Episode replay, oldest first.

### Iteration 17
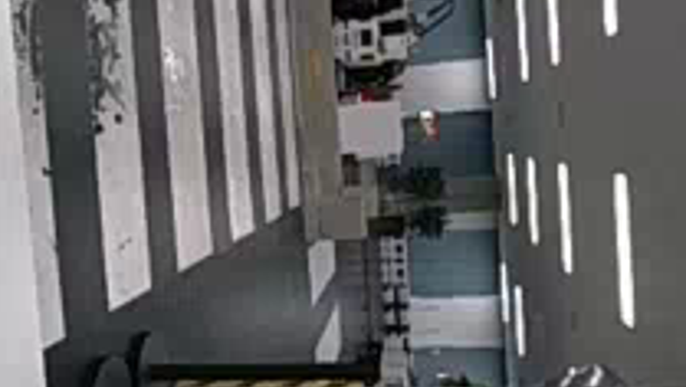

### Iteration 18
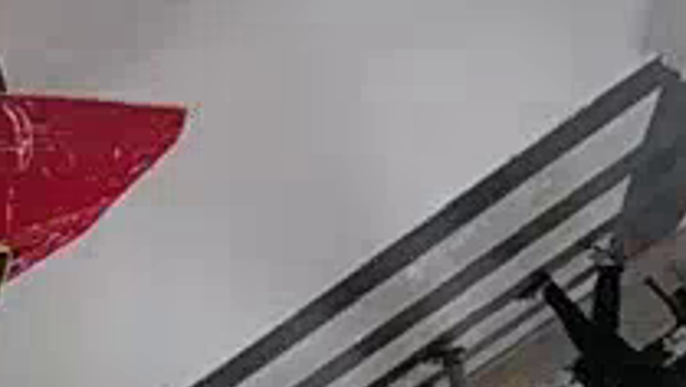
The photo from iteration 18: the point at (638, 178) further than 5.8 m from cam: no
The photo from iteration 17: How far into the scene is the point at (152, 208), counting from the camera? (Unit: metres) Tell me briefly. Approximately 2.86 m.
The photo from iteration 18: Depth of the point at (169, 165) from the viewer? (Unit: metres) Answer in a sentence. Its depth is about 0.35 m.
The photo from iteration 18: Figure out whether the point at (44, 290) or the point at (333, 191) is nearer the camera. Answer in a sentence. The point at (44, 290) is in front.
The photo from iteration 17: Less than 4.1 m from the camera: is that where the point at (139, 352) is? yes
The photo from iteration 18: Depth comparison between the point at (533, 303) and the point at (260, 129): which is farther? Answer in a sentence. The farther one is the point at (533, 303).
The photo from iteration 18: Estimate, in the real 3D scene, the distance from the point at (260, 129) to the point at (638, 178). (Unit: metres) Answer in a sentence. It comes to 4.18 m.
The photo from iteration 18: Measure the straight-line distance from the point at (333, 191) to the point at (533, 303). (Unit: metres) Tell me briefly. Close to 5.14 m.
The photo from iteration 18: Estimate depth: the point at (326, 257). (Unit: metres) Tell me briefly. Estimated at 0.55 m.
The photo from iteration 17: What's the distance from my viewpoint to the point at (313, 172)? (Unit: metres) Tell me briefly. Somewhere near 6.80 m.
